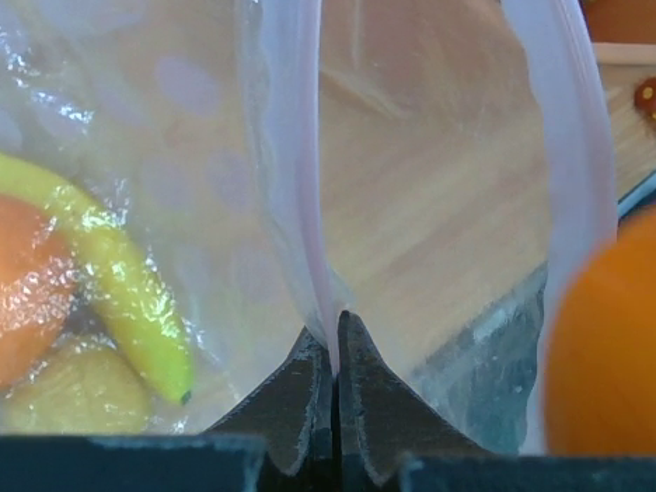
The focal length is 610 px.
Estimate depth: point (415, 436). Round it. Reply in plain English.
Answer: It's 8 cm away.
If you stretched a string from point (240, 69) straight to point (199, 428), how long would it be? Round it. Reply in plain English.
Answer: It's about 21 cm.
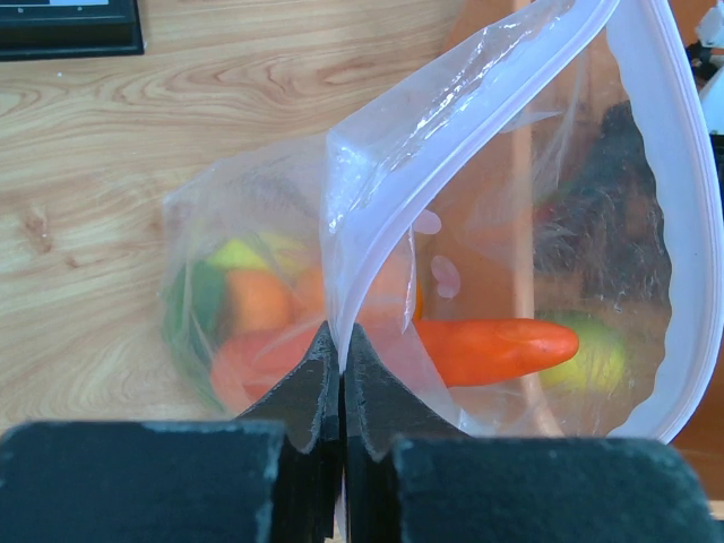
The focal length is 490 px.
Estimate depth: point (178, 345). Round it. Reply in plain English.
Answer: It's 34 cm away.
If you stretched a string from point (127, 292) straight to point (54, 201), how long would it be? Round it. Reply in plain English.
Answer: It's about 8 cm.
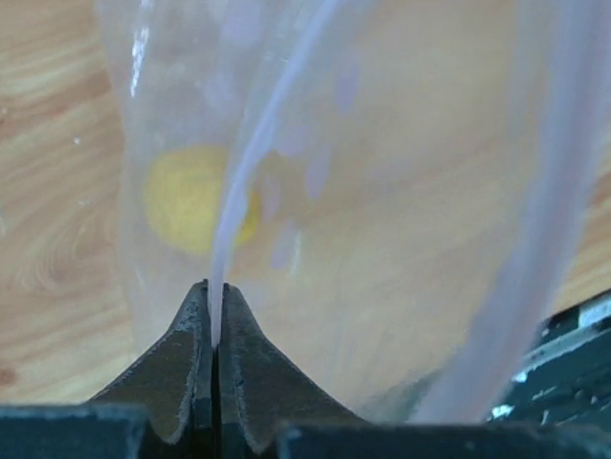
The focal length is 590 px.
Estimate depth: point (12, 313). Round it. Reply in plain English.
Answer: It's 36 cm away.
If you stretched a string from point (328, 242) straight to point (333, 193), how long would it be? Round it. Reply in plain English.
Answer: It's about 3 cm.
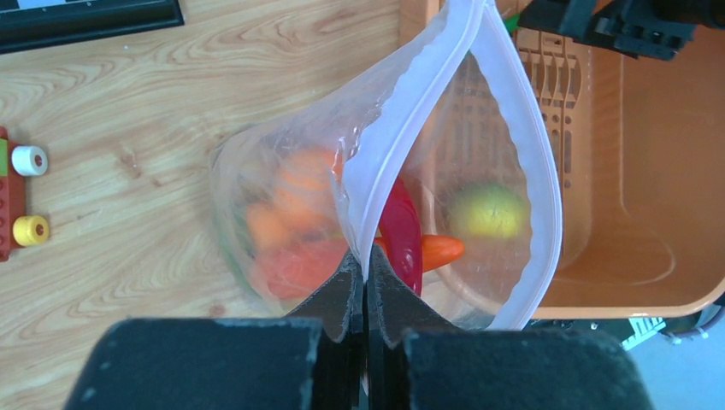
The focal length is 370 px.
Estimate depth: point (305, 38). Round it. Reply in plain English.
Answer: It's 40 cm away.
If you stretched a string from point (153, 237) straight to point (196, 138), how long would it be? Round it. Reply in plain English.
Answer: It's about 11 cm.
